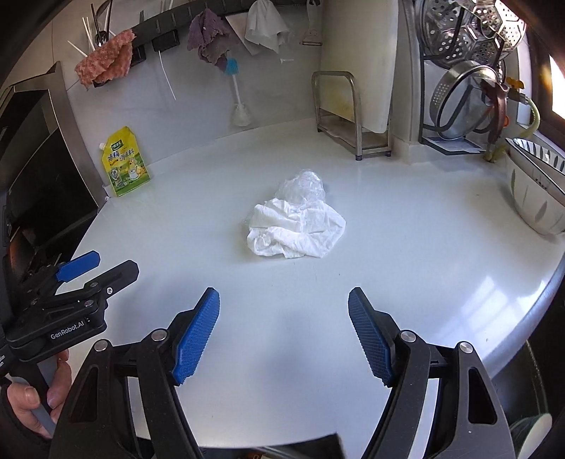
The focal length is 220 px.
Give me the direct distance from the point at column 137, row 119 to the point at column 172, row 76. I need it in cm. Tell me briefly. Just about 15 cm.
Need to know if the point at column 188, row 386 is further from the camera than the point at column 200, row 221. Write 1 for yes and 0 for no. 0
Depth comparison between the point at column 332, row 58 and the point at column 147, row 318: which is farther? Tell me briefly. The point at column 332, row 58.
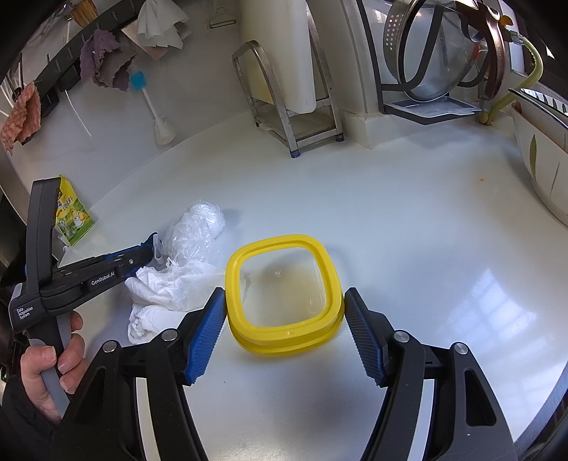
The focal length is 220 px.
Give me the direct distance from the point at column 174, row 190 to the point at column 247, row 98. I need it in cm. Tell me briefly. Just about 24 cm.
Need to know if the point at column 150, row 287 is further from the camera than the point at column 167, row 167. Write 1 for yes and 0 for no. 0
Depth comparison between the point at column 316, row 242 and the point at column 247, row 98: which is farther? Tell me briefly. The point at column 247, row 98.
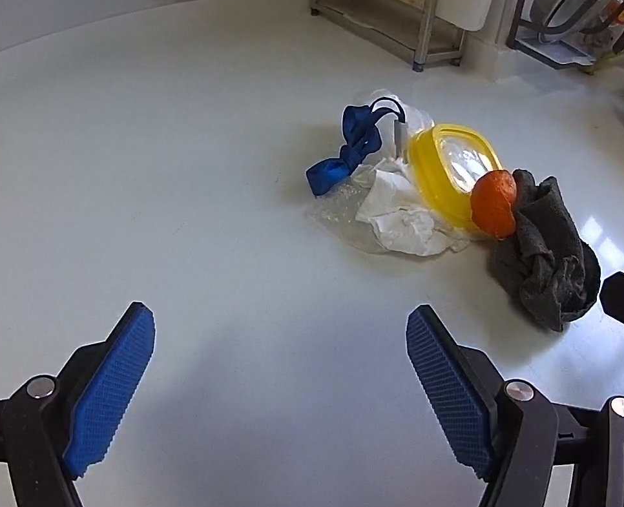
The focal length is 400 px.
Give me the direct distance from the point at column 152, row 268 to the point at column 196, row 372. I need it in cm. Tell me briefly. Just about 7 cm.
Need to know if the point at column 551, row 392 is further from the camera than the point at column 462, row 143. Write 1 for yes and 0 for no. 0
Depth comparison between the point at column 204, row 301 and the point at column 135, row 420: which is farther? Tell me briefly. The point at column 204, row 301.
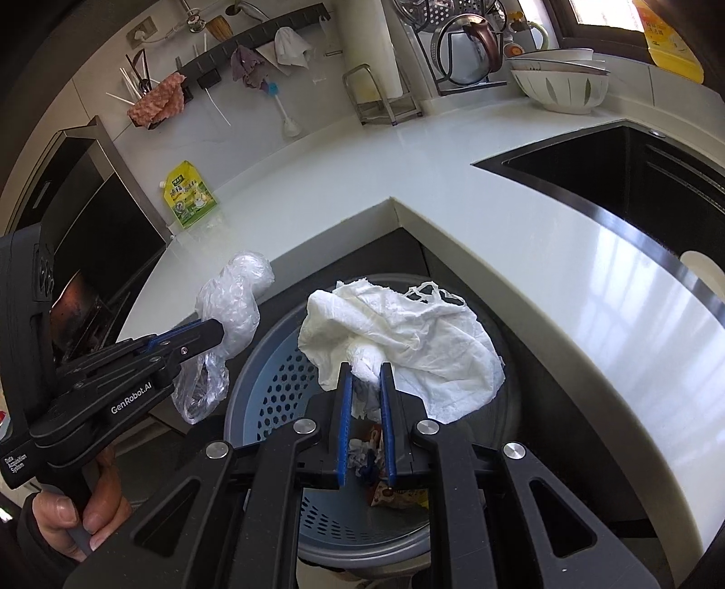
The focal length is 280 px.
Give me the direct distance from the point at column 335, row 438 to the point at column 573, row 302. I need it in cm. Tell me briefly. Just about 12 cm.
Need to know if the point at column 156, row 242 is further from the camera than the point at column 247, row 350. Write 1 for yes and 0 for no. 1
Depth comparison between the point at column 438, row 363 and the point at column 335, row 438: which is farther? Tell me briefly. The point at column 438, row 363.
